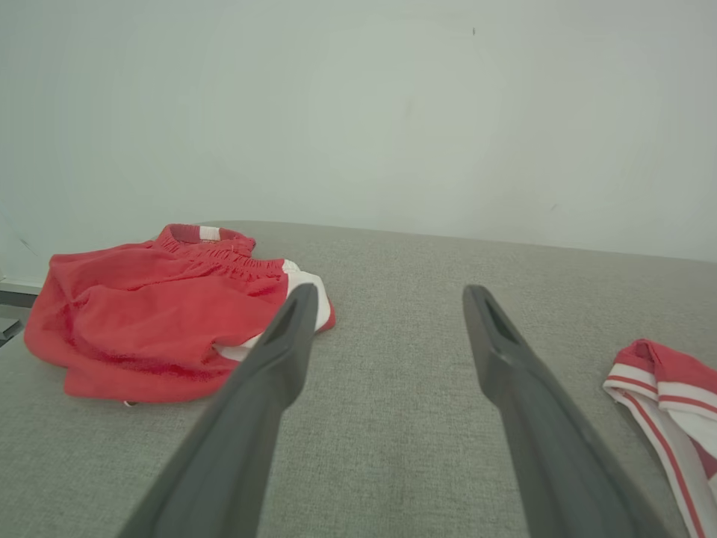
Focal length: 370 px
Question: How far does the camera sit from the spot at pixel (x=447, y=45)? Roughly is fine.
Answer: Approximately 0.53m.

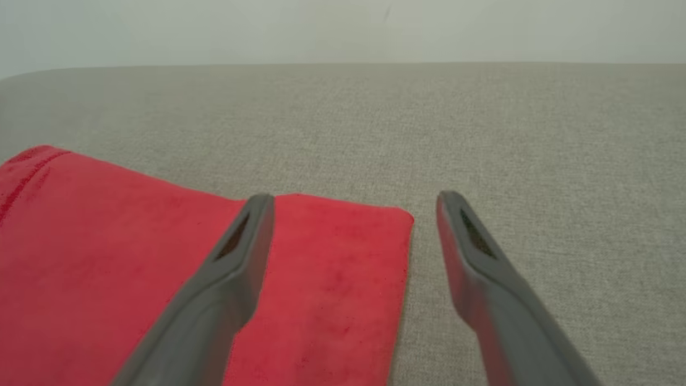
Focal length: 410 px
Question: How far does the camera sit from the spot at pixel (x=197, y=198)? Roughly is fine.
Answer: Approximately 0.23m.

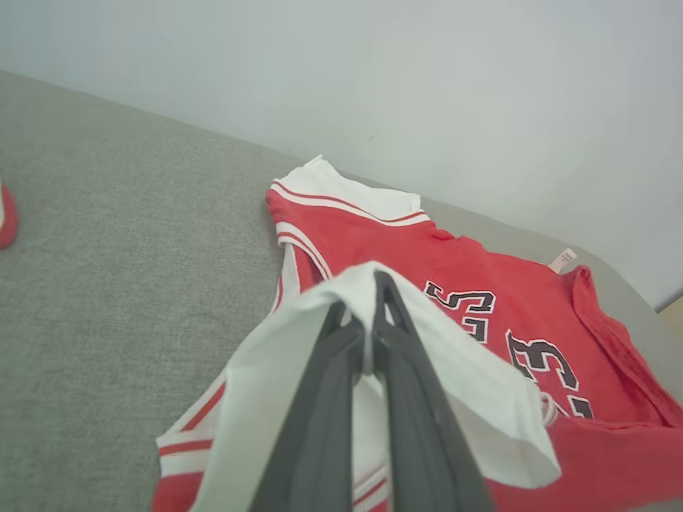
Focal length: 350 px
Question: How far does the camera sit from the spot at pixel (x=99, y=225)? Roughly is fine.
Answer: Approximately 0.21m.

